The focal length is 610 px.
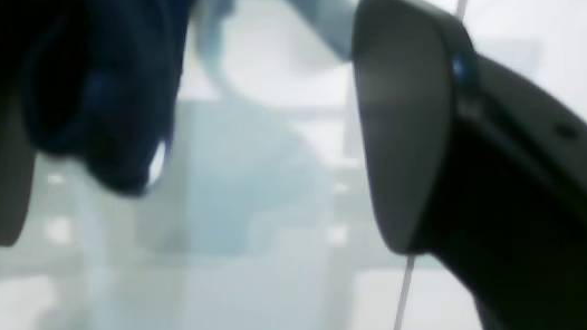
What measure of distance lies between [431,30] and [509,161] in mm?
20

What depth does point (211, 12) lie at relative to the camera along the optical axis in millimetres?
115

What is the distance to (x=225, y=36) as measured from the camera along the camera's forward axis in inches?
4.72

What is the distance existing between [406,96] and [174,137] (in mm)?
62

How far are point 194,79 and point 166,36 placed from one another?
2.3cm

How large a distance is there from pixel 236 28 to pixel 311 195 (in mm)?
48

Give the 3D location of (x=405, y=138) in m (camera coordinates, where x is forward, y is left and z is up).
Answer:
(0.090, -0.015, 0.004)

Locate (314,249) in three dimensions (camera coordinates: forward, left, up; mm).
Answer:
(161, -4, -21)

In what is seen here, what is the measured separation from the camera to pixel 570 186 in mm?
69

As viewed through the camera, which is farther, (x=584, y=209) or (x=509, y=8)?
(x=509, y=8)

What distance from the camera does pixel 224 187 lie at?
0.14 meters

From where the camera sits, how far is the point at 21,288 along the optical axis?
6.30 inches

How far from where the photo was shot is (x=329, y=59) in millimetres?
127

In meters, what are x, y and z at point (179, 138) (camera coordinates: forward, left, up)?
(0.135, 0.026, 0.006)

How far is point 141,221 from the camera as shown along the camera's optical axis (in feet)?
0.49

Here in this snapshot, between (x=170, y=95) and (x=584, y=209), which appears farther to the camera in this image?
(x=170, y=95)

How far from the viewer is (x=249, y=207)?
0.492ft

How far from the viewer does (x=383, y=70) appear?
96 millimetres

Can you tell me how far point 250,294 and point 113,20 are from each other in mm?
95

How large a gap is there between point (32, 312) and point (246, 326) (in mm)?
59

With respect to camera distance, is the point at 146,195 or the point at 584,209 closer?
the point at 584,209
